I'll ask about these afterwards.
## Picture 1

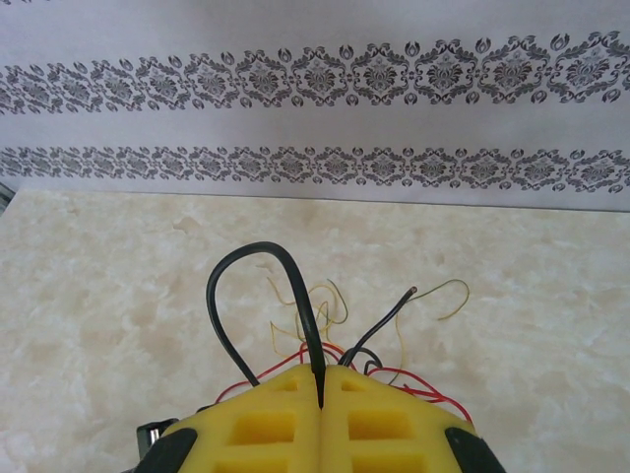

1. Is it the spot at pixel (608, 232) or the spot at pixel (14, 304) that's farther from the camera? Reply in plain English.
Farther: the spot at pixel (14, 304)
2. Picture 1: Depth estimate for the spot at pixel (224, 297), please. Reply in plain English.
The camera is 515 millimetres from the spot at pixel (224, 297).
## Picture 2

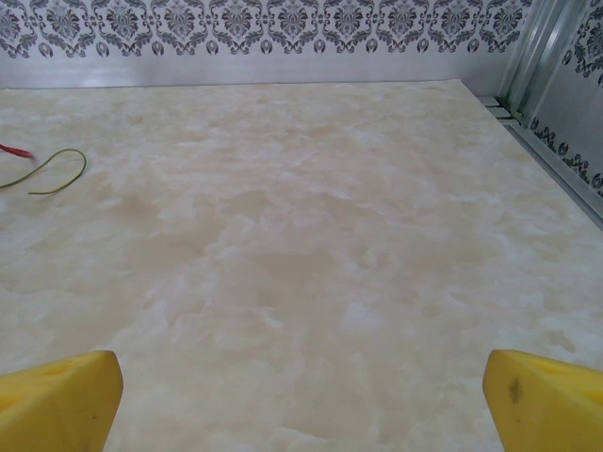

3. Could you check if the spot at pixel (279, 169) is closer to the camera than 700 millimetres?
Yep
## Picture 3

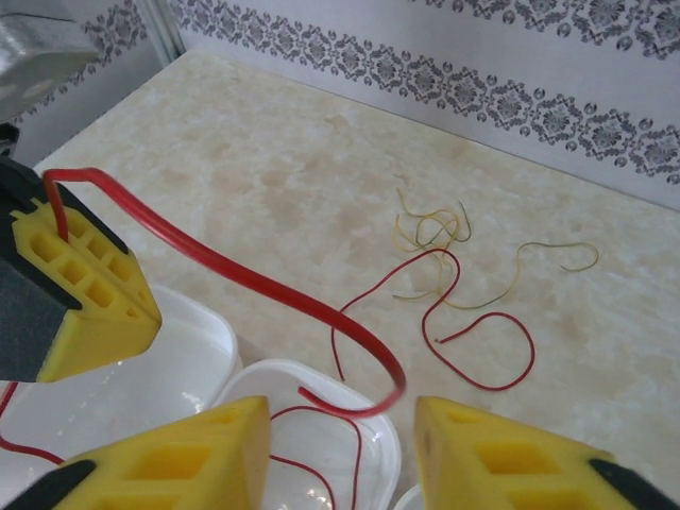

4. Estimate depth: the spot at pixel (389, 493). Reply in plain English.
316 millimetres.
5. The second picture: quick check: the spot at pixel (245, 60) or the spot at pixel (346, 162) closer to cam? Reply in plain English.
Going with the spot at pixel (346, 162).
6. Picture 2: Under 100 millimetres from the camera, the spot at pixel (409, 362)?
Nope
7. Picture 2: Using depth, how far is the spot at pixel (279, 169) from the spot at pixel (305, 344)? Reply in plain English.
That's roughly 162 millimetres.
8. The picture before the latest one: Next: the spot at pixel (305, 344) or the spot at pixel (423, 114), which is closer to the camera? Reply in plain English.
The spot at pixel (305, 344) is closer.
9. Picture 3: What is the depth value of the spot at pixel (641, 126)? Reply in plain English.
467 millimetres from the camera.
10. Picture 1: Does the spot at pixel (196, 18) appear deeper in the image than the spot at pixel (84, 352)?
Nope
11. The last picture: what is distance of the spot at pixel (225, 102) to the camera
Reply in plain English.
The spot at pixel (225, 102) sits about 692 millimetres away.
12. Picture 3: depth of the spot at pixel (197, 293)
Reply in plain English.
Roughly 498 millimetres from the viewpoint.
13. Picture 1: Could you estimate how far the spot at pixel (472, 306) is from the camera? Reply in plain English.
Roughly 451 millimetres from the viewpoint.
